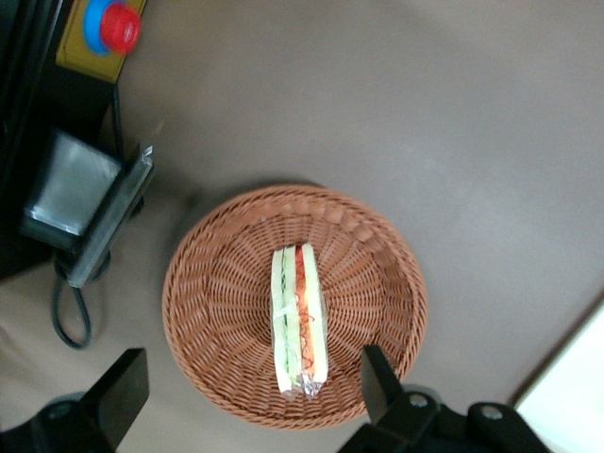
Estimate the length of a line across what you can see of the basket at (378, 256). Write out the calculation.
True size ≈ 29.6 cm
Edge pixels: (196, 386), (392, 226)
Size in the image = √((392 - 196)² + (386 - 226)²) = 253 px
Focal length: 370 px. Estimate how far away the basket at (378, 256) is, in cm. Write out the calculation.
Distance from the camera = focal length × true size / size in the image = 370 × 29.6 / 253 = 43.3 cm
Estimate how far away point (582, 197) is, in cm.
42.9
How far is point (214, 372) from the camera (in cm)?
45.2
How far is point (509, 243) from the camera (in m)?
0.44
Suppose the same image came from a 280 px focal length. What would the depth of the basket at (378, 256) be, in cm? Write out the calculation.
Distance from the camera = focal length × true size / size in the image = 280 × 29.6 / 253 = 32.8 cm
